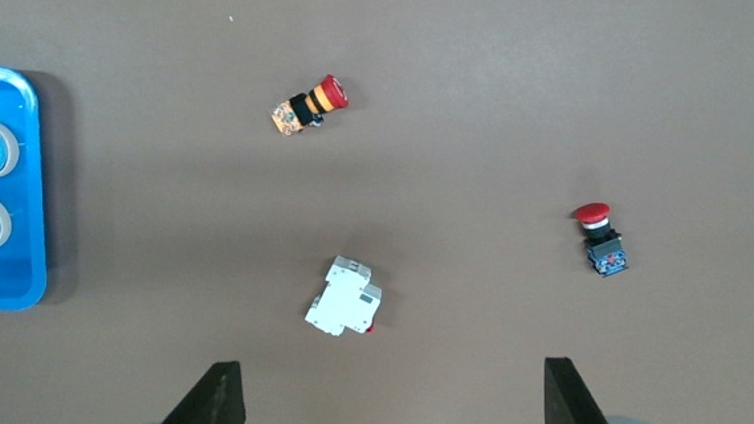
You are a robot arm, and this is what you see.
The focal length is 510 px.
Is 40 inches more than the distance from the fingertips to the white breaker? yep
